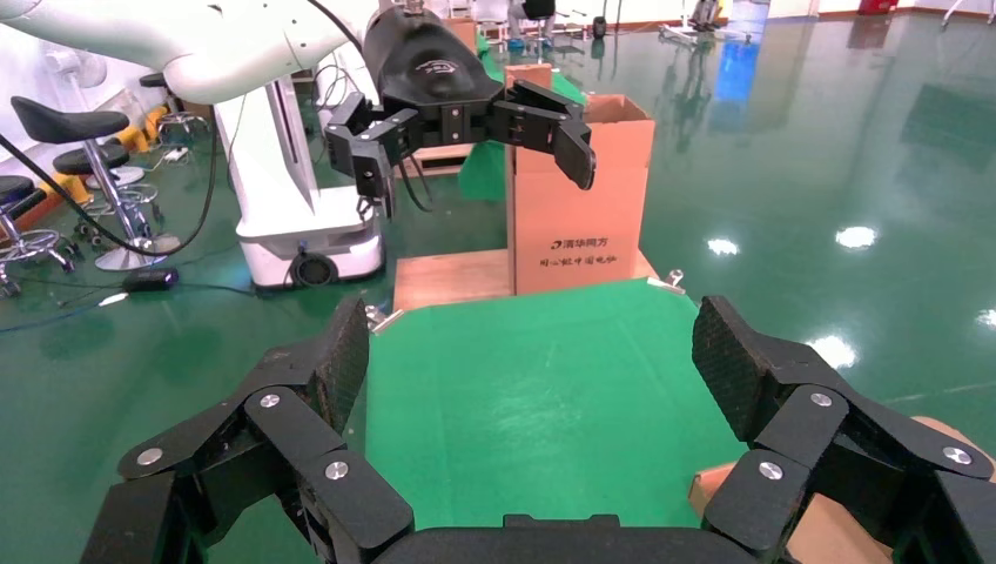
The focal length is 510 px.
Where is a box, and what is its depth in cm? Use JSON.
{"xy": [572, 226], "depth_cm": 171.3}
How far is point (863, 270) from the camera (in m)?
2.183
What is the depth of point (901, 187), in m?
2.800
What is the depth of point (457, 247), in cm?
257.1
